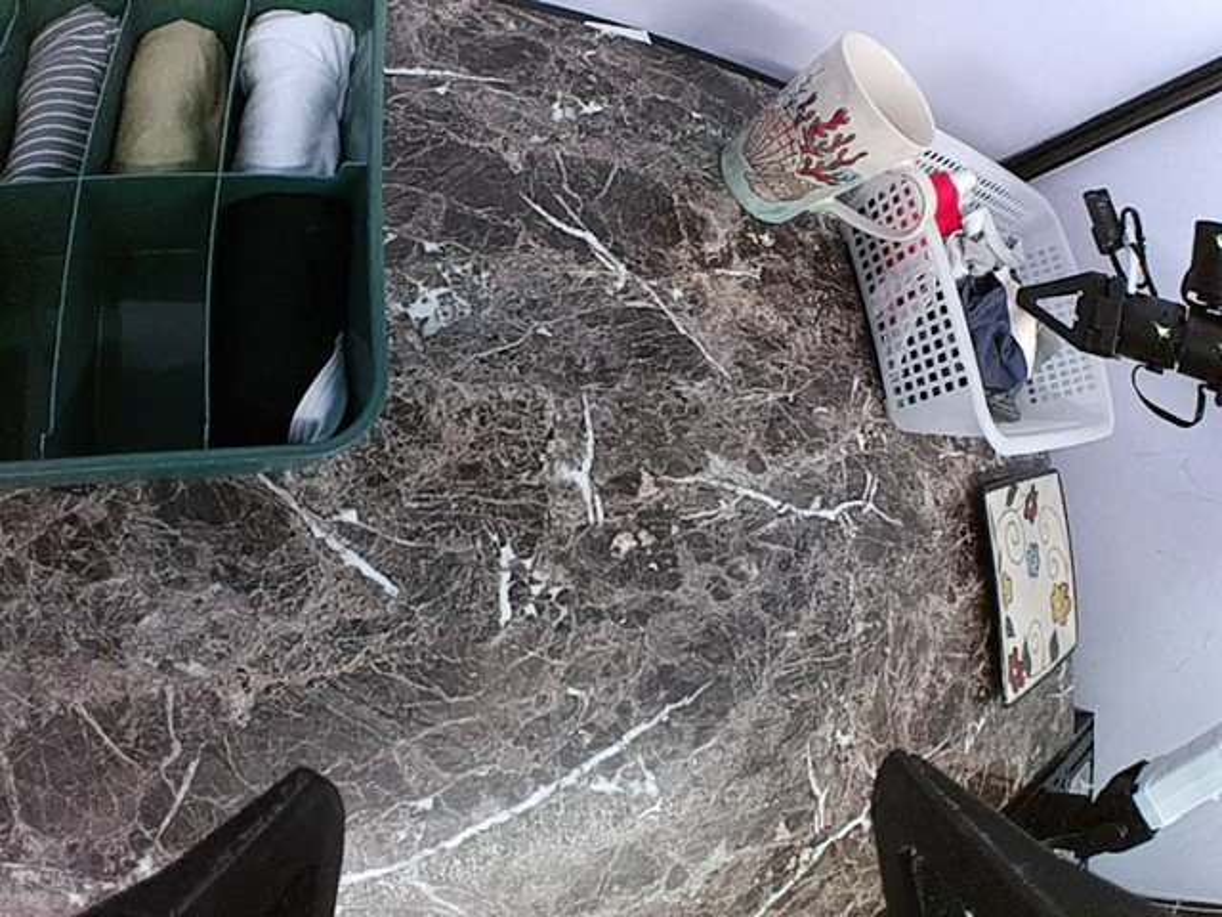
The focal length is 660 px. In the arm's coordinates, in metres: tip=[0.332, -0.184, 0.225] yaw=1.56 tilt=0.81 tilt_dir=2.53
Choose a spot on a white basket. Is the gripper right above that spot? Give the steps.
White basket: pixel (919, 323)
Where the gripper would land: (366, 676)
Error right in the picture ~ 0.349 m
Error up in the picture ~ 0.220 m
Picture right, in the arm's axes = (cos(yaw), sin(yaw)) = (cos(1.56), sin(1.56)) = (0.011, 1.000)
Picture up, in the arm's axes = (-sin(yaw), cos(yaw)) = (-1.000, 0.011)
Move = error right * picture right + error up * picture up = 0.349 * (0.011, 1.000) + 0.220 * (-1.000, 0.011) = (-0.216, 0.351) m
New position = tip + move = (0.332, -0.184) + (-0.216, 0.351) = (0.116, 0.167) m
Distance to move = sqrt((-0.216)**2 + 0.351**2) = 0.412 m
Lined up (within 0.02 m)? 0.412 >= 0.02, so no
